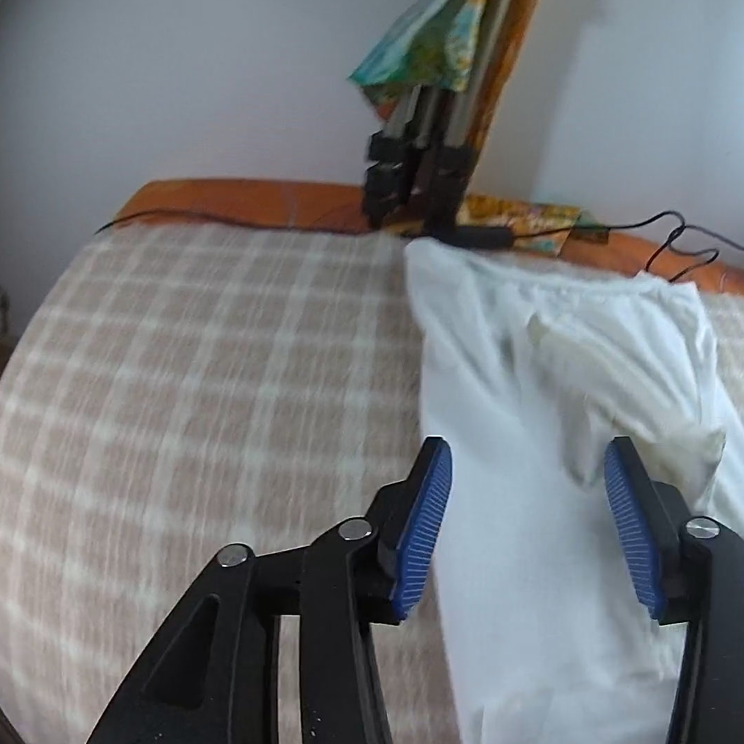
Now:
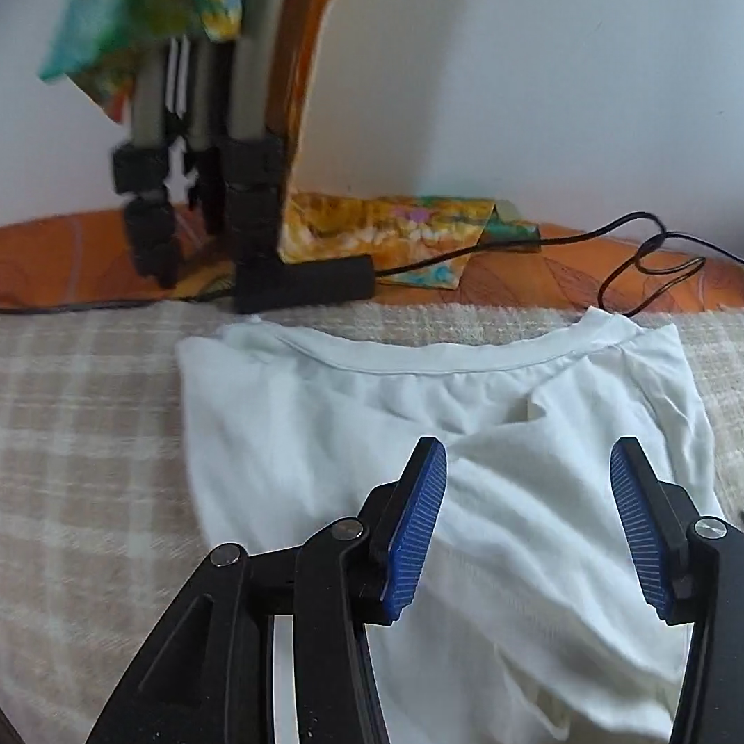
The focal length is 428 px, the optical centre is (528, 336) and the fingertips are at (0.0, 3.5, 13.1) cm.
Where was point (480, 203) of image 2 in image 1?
[572, 208]
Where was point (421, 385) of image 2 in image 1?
[542, 292]
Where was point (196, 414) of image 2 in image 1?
[417, 280]
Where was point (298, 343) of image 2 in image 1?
[471, 259]
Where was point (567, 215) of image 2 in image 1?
[624, 220]
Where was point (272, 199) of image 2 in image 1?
[460, 184]
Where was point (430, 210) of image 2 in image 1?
[542, 209]
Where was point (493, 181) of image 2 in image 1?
[578, 198]
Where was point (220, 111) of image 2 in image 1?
[441, 128]
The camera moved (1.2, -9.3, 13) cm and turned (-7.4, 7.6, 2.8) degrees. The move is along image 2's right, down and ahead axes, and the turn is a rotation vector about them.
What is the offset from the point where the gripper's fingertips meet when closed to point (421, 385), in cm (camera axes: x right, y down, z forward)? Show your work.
Same point in image 1: (542, 292)
Lens distortion: small
Without the rotation = (542, 292) rotated by (7.4, -7.6, -2.8) degrees = (481, 235)
Disparity in y = 235 - 385 = -150 px
Pixels from centre = 235 - 336 = -101 px
Depth = (focal length * move down - pixels from centre * move ahead) / disparity = (428 * (-9.3) - (-101) * 13) / (-150) = (-3980.4 - (-1313)) / (-150) = -2667.4 / (-150) = 17.8 cm
Right of the camera ≈ -4.6 cm
Down from the camera ≈ 2.1 cm
From the fingertips = (right, down, depth) - fingertips = (-4.6, 2.1, 17.8) - (0.0, 3.5, 13.1) = (-4.6, -1.4, 4.7) cm
Would closing now pinch that exact spot? no
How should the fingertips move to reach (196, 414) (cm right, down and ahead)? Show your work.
Same point in image 1: (417, 280)
Lens distortion: too large to triangulate
Depth by eye ≈ 11.9 cm
Right of the camera ≈ -12.1 cm
Down from the camera ≈ 2.8 cm
From the fingertips = (right, down, depth) - fingertips = (-12.1, 2.8, 11.9) - (0.0, 3.5, 13.1) = (-12.1, -0.7, -1.2) cm
Would closing now pinch that exact spot? no
